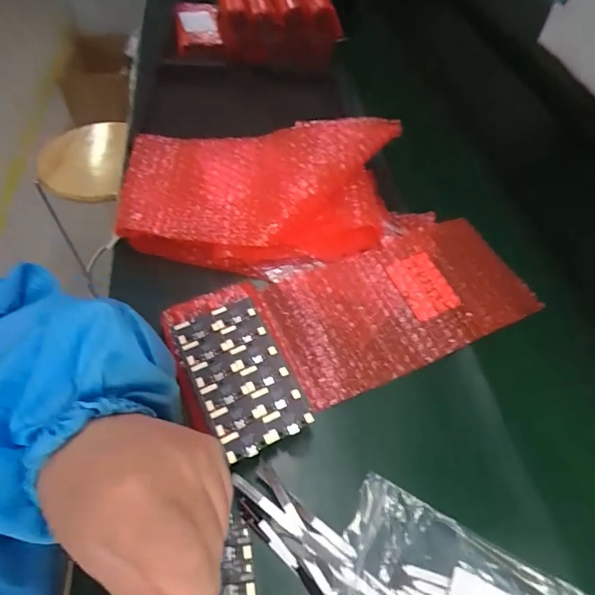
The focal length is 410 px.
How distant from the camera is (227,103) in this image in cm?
75.3

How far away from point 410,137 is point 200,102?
29.77 inches

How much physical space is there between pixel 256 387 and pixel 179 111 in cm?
68.8

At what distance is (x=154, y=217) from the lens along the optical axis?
43.8 cm

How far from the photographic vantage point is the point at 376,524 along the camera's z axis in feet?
1.001

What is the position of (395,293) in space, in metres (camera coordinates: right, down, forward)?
(0.103, -0.004, 0.428)

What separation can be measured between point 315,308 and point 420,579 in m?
0.236

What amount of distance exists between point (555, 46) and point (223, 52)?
516 mm

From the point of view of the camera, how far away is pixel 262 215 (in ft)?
1.434

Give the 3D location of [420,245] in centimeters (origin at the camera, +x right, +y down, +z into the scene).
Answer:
(13.6, -5.8, 45.3)

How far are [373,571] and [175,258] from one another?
13.57 inches

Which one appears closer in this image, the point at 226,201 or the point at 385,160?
the point at 226,201

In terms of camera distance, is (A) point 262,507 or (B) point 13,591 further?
(A) point 262,507

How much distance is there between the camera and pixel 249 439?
1.048 ft

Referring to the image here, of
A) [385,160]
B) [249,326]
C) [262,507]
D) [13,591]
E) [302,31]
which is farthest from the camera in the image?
[385,160]

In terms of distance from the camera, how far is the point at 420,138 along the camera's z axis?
130.9 centimetres

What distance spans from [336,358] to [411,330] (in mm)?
84

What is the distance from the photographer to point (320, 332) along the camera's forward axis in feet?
1.305

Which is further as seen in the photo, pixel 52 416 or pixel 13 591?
pixel 13 591

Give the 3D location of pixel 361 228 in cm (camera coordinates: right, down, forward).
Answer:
(6.8, -7.4, 43.8)

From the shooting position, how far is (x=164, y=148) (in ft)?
1.579

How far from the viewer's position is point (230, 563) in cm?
29.0

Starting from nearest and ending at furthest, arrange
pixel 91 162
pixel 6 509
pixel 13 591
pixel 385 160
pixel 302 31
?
pixel 6 509 < pixel 13 591 < pixel 302 31 < pixel 91 162 < pixel 385 160
